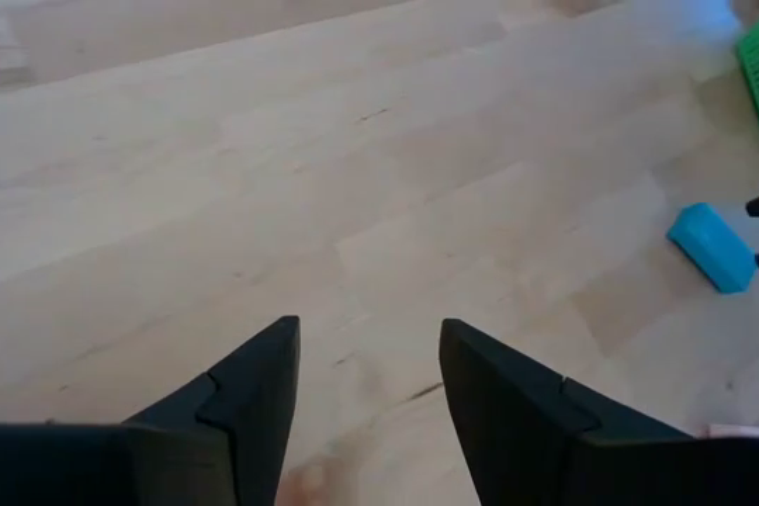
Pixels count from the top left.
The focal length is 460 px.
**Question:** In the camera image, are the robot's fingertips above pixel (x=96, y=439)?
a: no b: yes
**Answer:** b

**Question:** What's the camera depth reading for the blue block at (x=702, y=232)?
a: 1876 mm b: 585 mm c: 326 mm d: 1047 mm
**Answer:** c

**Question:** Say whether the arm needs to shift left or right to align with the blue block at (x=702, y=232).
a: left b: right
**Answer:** b

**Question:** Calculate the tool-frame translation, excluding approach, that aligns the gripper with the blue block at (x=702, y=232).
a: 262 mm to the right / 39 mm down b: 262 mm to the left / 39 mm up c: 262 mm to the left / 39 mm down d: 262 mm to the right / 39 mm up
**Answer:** a

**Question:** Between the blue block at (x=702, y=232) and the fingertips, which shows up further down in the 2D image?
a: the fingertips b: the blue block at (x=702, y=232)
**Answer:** a

